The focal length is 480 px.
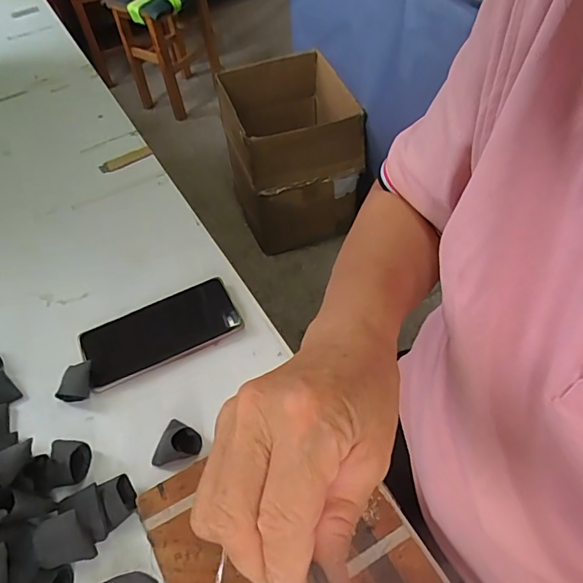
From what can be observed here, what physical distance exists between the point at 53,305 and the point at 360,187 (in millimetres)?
1064

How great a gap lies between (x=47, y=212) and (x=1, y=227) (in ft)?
0.20

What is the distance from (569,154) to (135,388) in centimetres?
40.8

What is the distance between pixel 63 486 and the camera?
40.9cm

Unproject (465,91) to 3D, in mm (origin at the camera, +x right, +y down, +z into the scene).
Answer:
(98, -112, 268)

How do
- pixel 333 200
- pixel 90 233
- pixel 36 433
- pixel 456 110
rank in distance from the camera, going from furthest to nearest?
pixel 333 200
pixel 90 233
pixel 36 433
pixel 456 110

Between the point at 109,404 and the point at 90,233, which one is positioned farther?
the point at 90,233

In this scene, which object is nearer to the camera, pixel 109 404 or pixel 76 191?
pixel 109 404

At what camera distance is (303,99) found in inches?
60.31

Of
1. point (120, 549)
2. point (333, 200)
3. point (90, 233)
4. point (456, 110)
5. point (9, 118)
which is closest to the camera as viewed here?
point (456, 110)

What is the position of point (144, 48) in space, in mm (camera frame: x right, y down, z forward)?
(-559, -922, 1813)

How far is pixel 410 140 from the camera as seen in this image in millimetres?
341

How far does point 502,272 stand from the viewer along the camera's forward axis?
0.26 metres

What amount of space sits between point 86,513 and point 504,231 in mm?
372

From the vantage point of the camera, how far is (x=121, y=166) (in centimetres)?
69.0

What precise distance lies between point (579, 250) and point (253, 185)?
1.12 metres

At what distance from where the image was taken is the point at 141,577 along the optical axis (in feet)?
1.22

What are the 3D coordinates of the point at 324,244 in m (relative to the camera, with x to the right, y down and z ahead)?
(0.107, -0.153, 1.554)

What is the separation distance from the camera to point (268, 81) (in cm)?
140.0

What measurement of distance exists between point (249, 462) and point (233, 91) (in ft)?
4.36

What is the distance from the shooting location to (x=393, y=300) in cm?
26.9

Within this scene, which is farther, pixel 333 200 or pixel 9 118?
pixel 333 200

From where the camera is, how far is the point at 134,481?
41.9 centimetres
